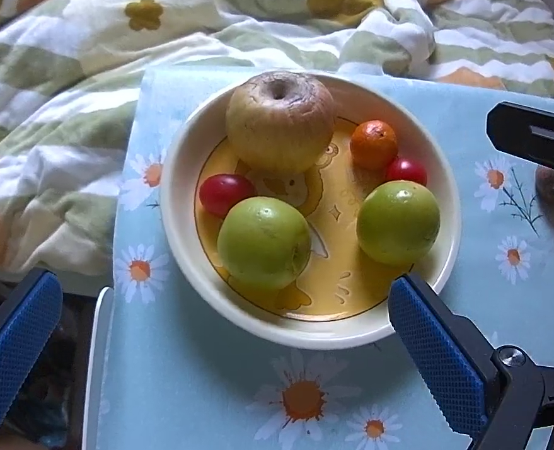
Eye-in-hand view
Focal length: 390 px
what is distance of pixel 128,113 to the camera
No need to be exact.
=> About 44cm.
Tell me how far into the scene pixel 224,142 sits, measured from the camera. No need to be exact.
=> 28cm.
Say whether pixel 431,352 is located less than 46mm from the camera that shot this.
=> No
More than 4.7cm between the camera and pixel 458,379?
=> Yes
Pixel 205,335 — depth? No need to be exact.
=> Roughly 23cm from the viewpoint.
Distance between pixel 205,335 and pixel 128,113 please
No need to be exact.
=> That's roughly 32cm.
